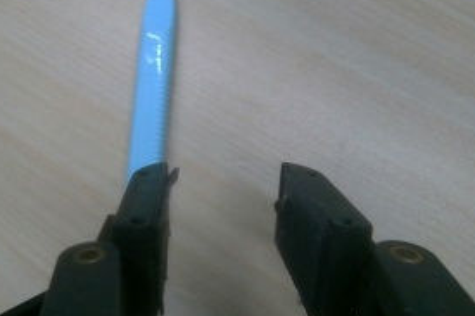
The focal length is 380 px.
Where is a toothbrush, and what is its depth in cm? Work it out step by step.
Position in the image: (156, 57)
Edges: (137, 69), (172, 72)
Apparent size = √((172 − 137)² + (72 − 69)²) = 35 px
Real size ≈ 1.3 cm
Depth = focal length × real size ÷ apparent size = 380 × 1.3 ÷ 35 = 14.1 cm
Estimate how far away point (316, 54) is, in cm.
13.7
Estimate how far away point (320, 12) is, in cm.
13.9
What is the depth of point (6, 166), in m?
0.146
